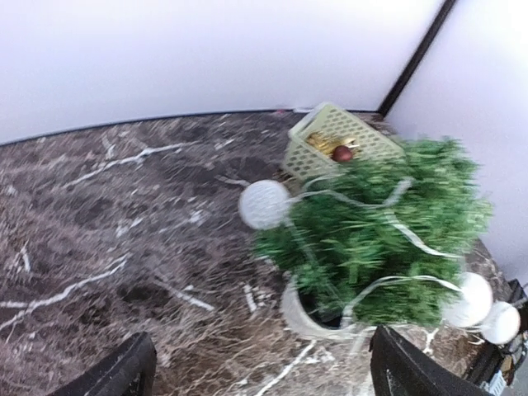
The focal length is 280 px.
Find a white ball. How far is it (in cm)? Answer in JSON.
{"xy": [265, 202], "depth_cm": 27.4}
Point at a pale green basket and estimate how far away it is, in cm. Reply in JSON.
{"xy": [305, 162], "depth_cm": 49.6}
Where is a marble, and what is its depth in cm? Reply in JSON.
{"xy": [125, 239], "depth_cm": 36.3}
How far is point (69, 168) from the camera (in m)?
0.402
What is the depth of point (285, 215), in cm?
26.4
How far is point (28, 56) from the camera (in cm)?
32.2
